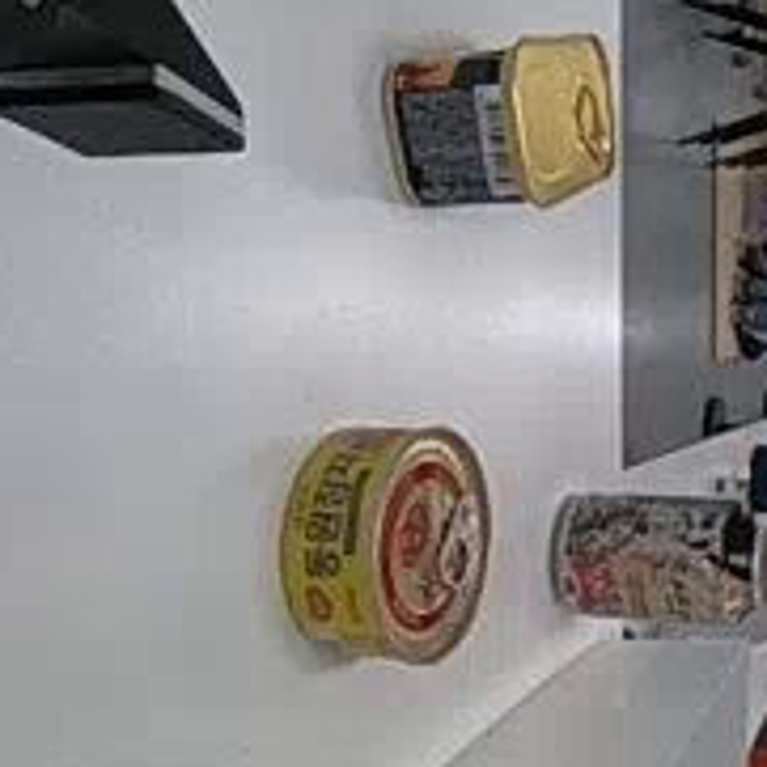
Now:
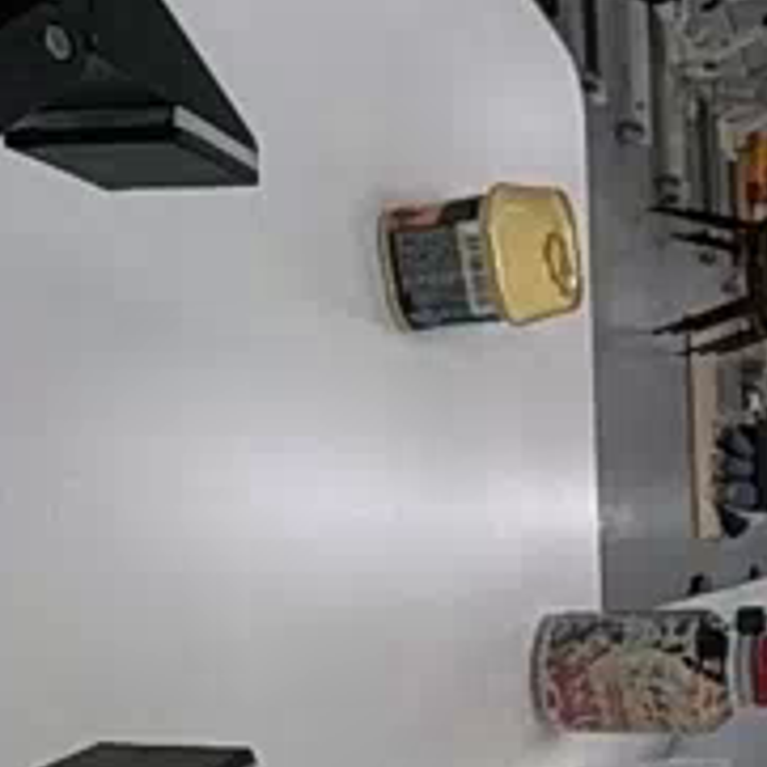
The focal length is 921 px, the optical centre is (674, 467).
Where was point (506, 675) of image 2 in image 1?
[524, 557]
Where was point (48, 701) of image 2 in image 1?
[32, 678]
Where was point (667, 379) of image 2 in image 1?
[691, 193]
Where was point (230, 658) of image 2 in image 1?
[233, 599]
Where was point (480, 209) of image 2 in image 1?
[502, 70]
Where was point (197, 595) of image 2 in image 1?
[191, 538]
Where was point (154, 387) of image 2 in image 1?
[126, 311]
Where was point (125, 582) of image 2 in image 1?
[108, 538]
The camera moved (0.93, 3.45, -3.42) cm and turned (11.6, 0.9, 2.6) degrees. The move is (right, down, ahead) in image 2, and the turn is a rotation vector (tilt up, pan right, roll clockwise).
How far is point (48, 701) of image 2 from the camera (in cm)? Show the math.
Match in image 1: (32, 678)
Lens distortion: too large to triangulate
Depth: about 21.3 cm
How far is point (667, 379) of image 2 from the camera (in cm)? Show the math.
Match in image 1: (691, 193)
Lens distortion: small
Corrected for the turn = (691, 193) rotated by (-11.6, -0.9, -2.6) degrees = (668, 387)
Parallax in y = 387 - 379 = 8 px, too small to triangulate
Depth: about 451.1 cm
